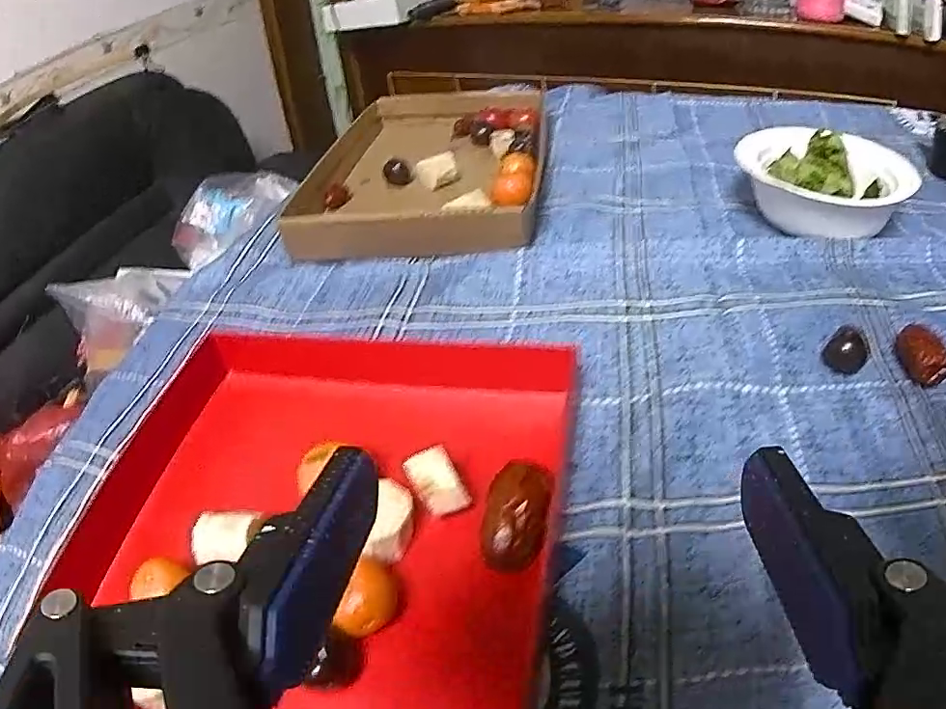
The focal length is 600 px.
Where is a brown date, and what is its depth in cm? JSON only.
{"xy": [516, 515], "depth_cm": 22.7}
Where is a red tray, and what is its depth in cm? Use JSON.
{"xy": [391, 367], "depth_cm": 32.1}
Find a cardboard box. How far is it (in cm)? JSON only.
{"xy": [409, 225], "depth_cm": 42.8}
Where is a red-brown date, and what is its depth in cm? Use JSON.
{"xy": [924, 353], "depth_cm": 28.9}
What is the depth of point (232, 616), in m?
0.062
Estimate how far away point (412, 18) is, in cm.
100.0
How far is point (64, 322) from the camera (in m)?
0.776
